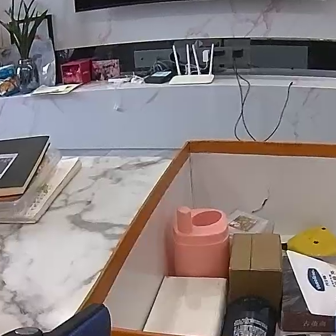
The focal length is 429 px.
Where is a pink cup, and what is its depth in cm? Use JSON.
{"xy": [199, 240], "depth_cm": 37.1}
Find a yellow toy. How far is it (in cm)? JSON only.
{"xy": [315, 241], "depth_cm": 44.5}
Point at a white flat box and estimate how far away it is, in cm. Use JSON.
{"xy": [186, 306], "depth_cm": 35.0}
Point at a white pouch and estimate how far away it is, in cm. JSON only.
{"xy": [335, 283], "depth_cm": 31.7}
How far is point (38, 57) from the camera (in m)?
2.076
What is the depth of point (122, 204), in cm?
59.5
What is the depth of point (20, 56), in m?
2.010
